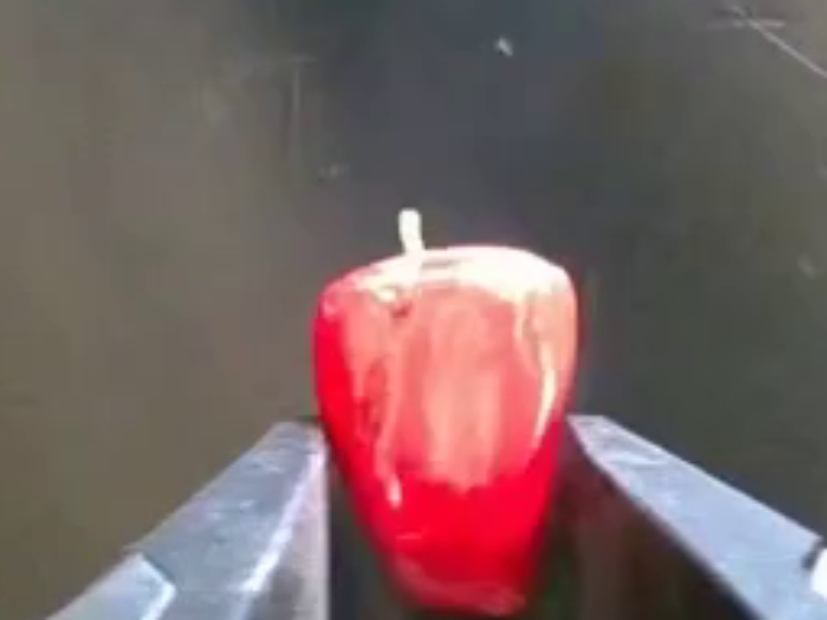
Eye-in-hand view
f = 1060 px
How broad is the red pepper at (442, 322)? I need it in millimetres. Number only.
23
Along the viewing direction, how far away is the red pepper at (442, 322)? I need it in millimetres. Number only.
98
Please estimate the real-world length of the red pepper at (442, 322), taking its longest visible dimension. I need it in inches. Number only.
1.3
